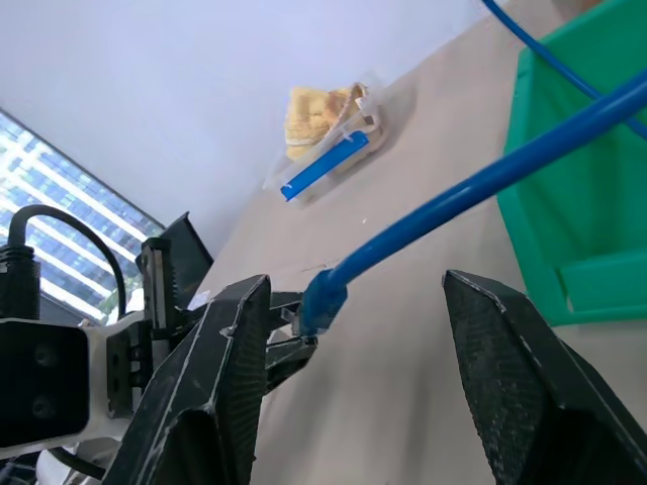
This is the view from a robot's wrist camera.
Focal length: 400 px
Camera distance of the spot at pixel (562,291)? Reply in plain English. -> The distance between the lens and the spot at pixel (562,291) is 6.7 inches.
What's the depth of the spot at pixel (576,75) in this frame? Reply in plain English. -> The spot at pixel (576,75) has a depth from the camera of 8.7 inches.
Can you see whether the spot at pixel (259,356) or the spot at pixel (380,412) is farther from the camera? Reply in plain English. -> Comparing how far the spot at pixel (259,356) and the spot at pixel (380,412) are from the camera, the farther is the spot at pixel (380,412).
